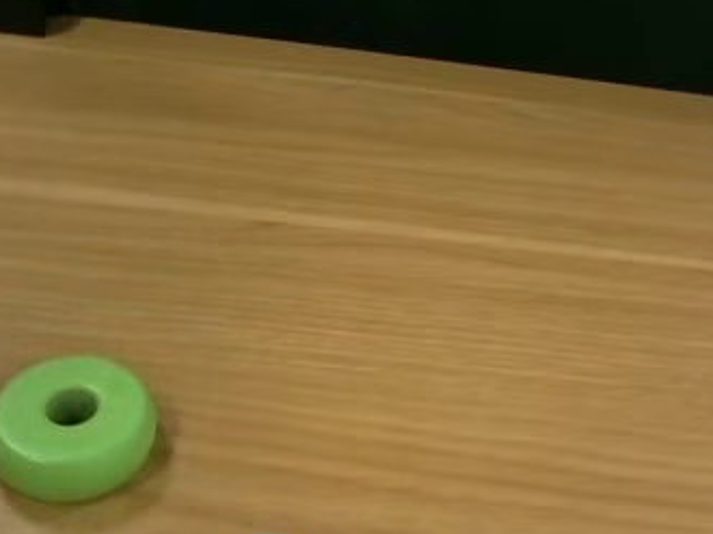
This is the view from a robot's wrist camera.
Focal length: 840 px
Depth comparison of the point at (253, 405) and the point at (461, 132): the farther is the point at (461, 132).
In camera coordinates, the point at (307, 184) has a depth of 44.5cm.
The distance from the camera to the point at (662, 141) is 54.7cm.
Relative to the camera, the point at (711, 524) sits at a depth of 29.9cm.
The distance between the camera and the point at (439, 24) comes out to 68.8cm.
The point at (262, 107) appears at a camera distance of 51.0cm.
